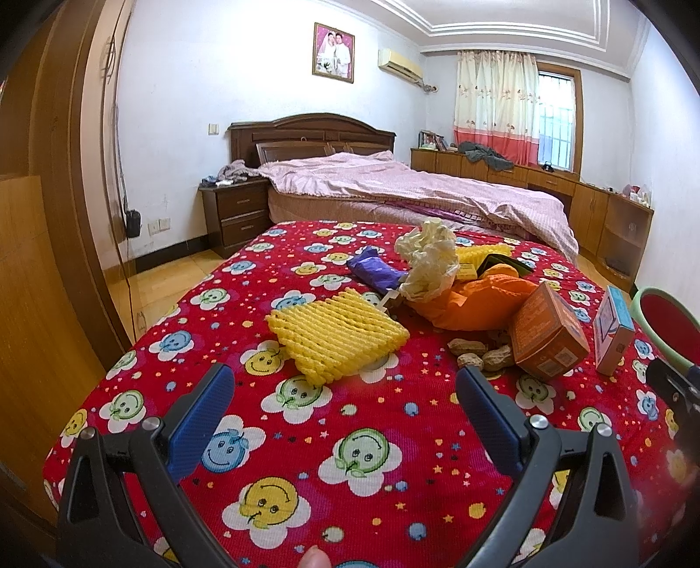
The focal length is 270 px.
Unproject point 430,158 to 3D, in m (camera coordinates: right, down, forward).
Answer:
(1.163, -1.810, 3.301)

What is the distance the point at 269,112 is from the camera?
186.9 centimetres

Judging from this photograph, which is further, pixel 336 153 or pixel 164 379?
pixel 336 153

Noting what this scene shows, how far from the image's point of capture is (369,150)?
2717 millimetres

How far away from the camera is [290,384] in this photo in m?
0.163

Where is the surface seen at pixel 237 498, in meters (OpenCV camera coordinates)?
(-0.053, 0.101, 0.092)

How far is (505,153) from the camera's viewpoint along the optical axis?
8.959ft

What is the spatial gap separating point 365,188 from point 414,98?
116.81 inches

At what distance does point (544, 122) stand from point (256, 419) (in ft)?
13.484

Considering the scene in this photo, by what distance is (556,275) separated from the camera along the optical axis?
31.3 cm

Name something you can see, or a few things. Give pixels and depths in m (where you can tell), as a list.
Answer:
- red smiley-face cloth [350,458]: 0.117 m
- purple wrapper [371,273]: 0.268 m
- orange box [549,338]: 0.129 m
- yellow foam net [334,334]
- nightstand [236,214]: 1.694 m
- wooden wardrobe [39,262]

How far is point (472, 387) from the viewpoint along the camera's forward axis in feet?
0.299

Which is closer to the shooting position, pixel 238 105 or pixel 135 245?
pixel 135 245

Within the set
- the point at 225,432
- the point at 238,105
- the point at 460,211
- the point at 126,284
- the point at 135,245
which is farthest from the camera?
the point at 238,105

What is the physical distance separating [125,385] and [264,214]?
186.7 cm

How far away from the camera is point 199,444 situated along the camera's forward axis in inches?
2.77

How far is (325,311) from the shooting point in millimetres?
212

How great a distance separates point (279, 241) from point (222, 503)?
36.6cm
